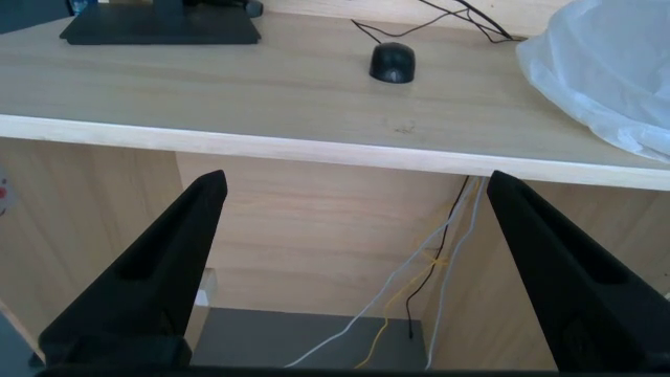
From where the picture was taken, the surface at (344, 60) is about 39.7 centimeters away.
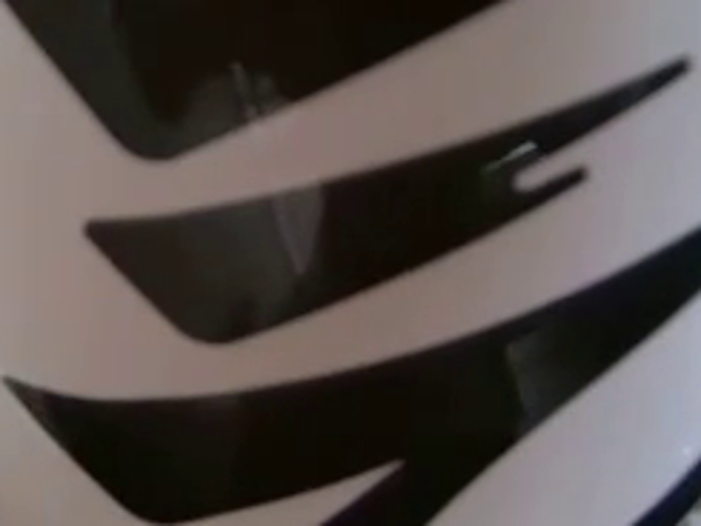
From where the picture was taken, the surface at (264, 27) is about 4.4 centimeters away.
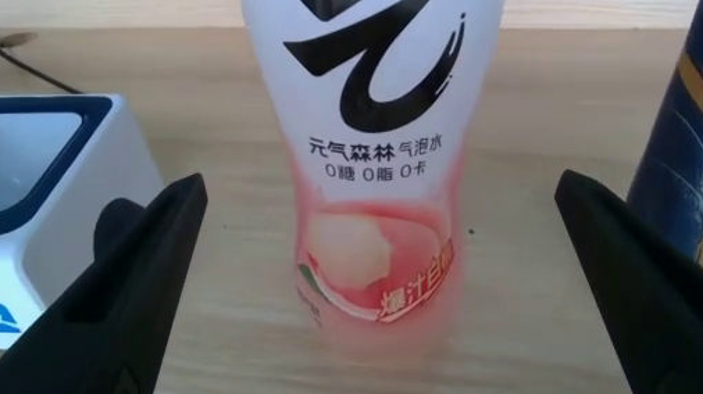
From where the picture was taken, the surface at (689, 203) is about 13.2 centimeters away.
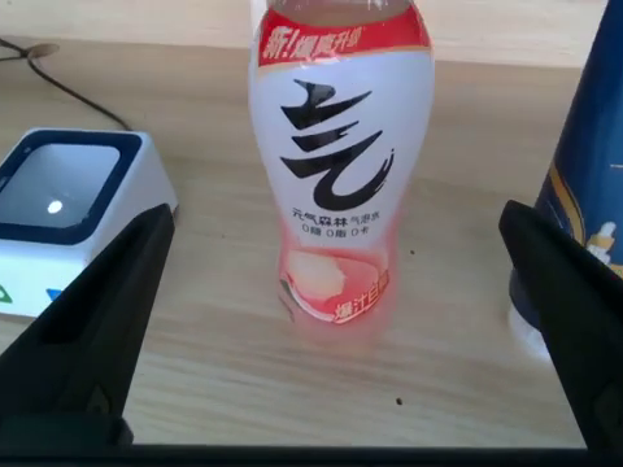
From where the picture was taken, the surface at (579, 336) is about 8.5 centimeters away.
